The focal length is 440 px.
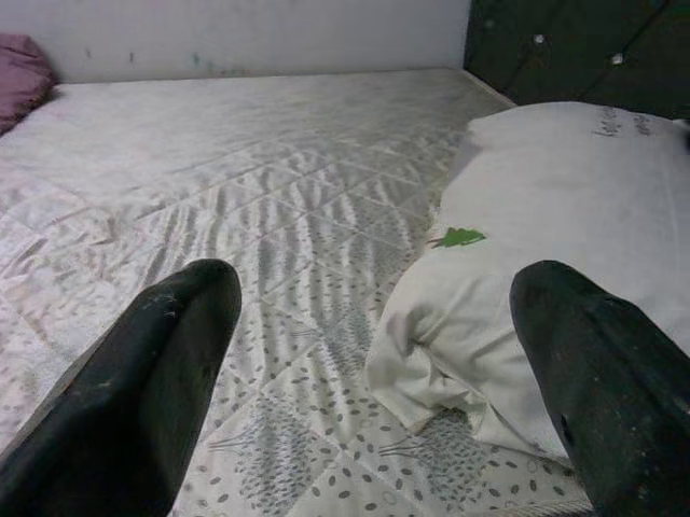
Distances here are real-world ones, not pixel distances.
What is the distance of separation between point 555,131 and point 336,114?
2.042 ft

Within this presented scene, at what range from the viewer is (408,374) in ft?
1.26

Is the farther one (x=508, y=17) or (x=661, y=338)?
(x=508, y=17)

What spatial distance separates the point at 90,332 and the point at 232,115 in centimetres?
71.1

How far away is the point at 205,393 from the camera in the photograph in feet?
0.29

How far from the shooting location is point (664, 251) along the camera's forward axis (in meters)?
0.35

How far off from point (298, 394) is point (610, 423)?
14.49 inches

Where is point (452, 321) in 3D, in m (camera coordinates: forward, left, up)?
(0.364, -0.083, -0.052)

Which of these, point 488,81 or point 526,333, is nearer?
point 526,333

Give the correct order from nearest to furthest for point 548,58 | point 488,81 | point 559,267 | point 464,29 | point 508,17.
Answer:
1. point 559,267
2. point 548,58
3. point 508,17
4. point 488,81
5. point 464,29

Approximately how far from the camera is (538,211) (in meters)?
0.40

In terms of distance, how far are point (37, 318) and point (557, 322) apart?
57.3 cm

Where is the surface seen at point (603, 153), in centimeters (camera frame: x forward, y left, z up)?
(46.9, -26.8, 11.2)

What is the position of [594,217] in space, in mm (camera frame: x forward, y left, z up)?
(382, -211, 36)

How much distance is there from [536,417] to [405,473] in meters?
0.11

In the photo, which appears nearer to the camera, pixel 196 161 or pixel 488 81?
pixel 196 161

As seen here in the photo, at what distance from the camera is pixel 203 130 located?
96.8 cm

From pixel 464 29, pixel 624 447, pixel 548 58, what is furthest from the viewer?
pixel 464 29

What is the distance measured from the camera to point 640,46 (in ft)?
2.36

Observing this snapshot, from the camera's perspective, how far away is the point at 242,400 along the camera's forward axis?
0.41 m

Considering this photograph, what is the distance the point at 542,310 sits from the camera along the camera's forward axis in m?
0.09

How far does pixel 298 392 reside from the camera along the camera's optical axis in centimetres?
41.3

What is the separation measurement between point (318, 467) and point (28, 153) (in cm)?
89.0
